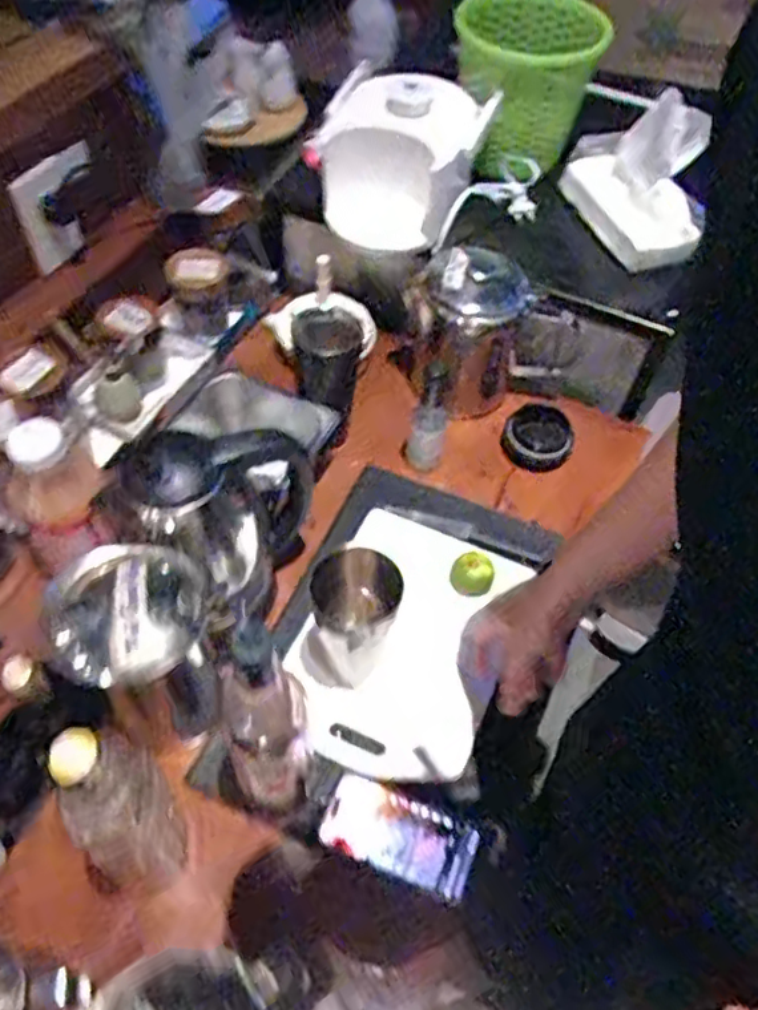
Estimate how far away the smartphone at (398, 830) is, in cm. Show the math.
Opposite edges: (328, 805), (470, 870)
Real size across the line of sight ≈ 14.7 cm
Size in pixels = √((470 − 328)² + (870 − 805)²) = 156 px
Focal length ≈ 770 px
Depth = focal length × real size / size in pixels = 770 × 14.7 / 156 = 72.6 cm
